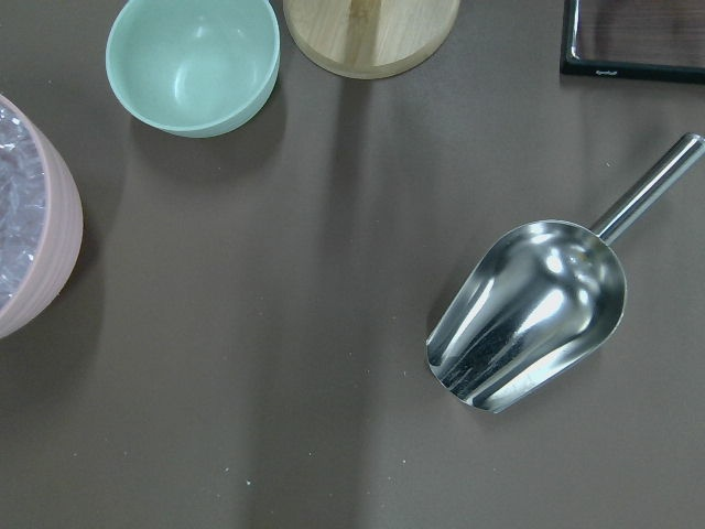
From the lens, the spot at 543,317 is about fourteen inches away.
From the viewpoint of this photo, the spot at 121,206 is seventeen inches away.
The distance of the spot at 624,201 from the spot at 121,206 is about fifteen inches.
